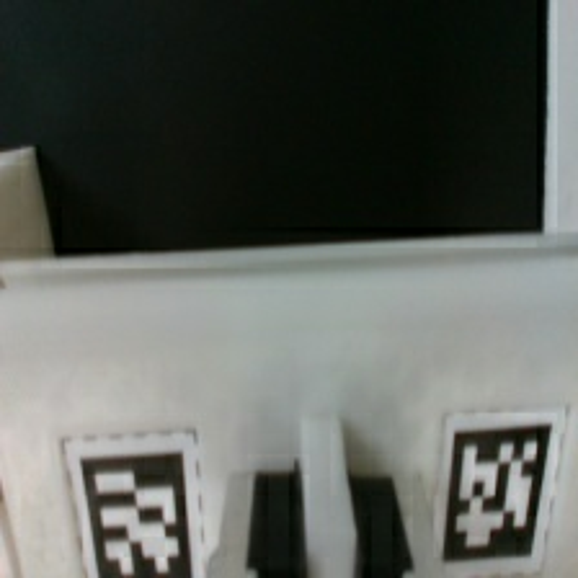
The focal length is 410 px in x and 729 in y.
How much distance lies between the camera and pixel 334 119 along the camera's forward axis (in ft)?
0.431

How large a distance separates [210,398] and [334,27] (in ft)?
0.240

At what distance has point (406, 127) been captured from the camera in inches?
5.23

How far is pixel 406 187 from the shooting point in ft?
0.448

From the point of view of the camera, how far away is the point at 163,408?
0.109 meters

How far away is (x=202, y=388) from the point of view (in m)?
0.108

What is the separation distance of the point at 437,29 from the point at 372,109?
0.077 feet

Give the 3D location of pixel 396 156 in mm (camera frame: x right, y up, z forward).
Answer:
(34, 24, 135)

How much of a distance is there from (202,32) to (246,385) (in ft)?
0.206

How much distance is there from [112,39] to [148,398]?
0.063m

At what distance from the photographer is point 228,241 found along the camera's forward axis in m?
0.138

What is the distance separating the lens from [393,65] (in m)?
0.129

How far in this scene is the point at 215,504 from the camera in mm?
116

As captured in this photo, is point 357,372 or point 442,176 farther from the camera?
point 442,176

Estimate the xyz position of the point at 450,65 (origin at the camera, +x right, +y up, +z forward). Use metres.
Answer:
(0.050, 0.039, 0.130)

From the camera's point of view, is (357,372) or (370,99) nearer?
(357,372)

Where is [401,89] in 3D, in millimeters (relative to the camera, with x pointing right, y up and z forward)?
(35, 35, 130)

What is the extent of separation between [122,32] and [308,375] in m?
0.081

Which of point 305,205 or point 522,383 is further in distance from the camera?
point 305,205

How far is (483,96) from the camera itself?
13.2cm

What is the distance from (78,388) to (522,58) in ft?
0.468
